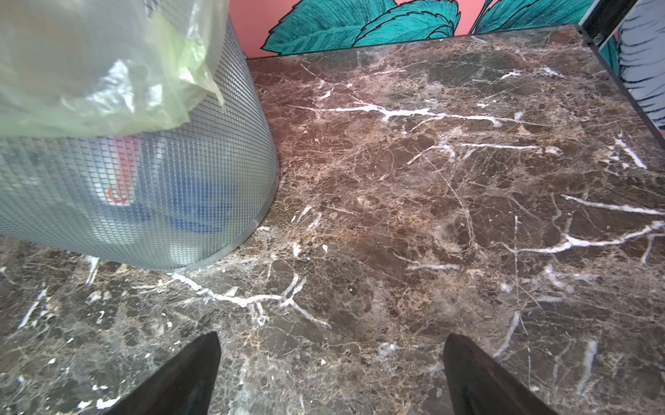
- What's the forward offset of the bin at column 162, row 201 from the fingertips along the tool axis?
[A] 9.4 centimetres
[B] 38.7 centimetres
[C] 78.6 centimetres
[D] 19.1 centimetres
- A
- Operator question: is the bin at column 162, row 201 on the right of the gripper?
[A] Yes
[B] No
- B
